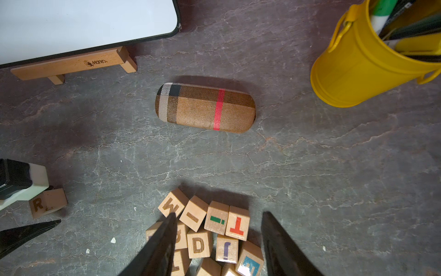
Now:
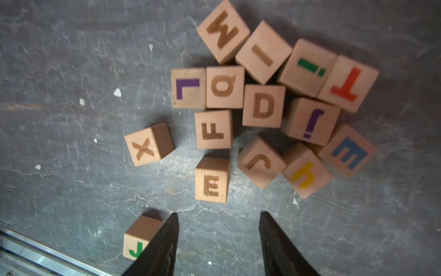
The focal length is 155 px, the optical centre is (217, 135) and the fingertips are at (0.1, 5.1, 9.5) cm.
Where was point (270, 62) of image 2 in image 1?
[197, 220]
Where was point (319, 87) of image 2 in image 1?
[224, 229]
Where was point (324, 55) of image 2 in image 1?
[222, 213]
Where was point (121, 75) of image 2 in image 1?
[116, 228]
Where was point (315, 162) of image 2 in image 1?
out of view
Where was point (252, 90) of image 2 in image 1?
[190, 237]
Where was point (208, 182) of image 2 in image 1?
out of view
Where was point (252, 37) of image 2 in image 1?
[186, 208]
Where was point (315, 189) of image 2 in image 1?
out of view
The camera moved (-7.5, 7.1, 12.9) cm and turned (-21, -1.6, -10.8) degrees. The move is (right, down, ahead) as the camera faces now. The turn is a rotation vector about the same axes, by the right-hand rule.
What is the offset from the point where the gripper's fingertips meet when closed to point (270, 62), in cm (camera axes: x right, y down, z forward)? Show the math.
In image 1: (197, 220)
Lens distortion: small, but non-square pixels can throw off triangulation
Depth ≈ 11.6 cm
Right of the camera ≈ 4.0 cm
Down from the camera ≈ -5.1 cm
From the fingertips = (right, down, depth) - fingertips = (4.0, -5.1, 11.6) - (0.1, 5.1, 9.5) = (3.9, -10.2, 2.1) cm
Is that point where the fingertips would close? no
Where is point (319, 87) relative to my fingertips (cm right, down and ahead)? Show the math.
In image 1: (224, 229)
Lens distortion: small
Corrected for the turn = (224, 229) rotated by (21, 1.6, 10.8) degrees = (217, 163)
Shift in x = 217 - 319 = -102 px
Pixels from centre = 217 - 217 = 0 px
Depth = (focal length * move right - pixels from centre * move ahead) / shift = (155 * (-7.5) - 0 * 12.9) / (-102) = (-1162.5 - 0) / (-102) = -1162.5 / (-102) = 11.4 cm
Right of the camera ≈ 7.5 cm
Down from the camera ≈ -3.3 cm
From the fingertips = (right, down, depth) - fingertips = (7.5, -3.3, 11.4) - (0.1, 5.1, 9.5) = (7.4, -8.4, 1.9) cm
Is that point where the fingertips would close? no
